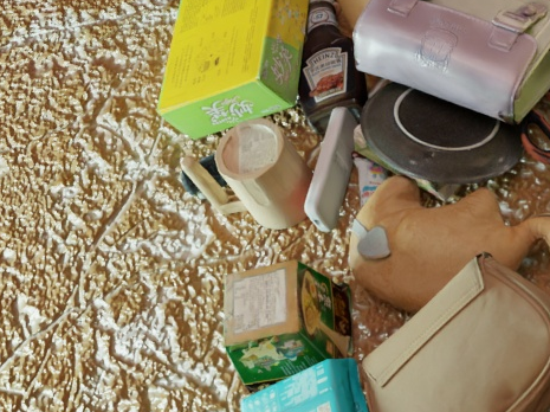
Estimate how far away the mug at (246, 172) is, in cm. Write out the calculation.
Opposite edges: (229, 129), (290, 227)
Real size ≈ 12.6 cm
Size in pixels = √((290 - 229)² + (227 - 129)²) = 115 px
Focal length ≈ 1090 px
Distance from the camera = focal length × real size / size in pixels = 1090 × 12.6 / 115 = 119.4 cm
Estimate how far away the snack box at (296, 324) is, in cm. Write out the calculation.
Opposite edges: (223, 323), (351, 323)
Real size ≈ 12.7 cm
Size in pixels = 351 - 223 = 128 px
Distance from the camera = focal length × real size / size in pixels = 1090 × 12.7 / 128 = 108.1 cm
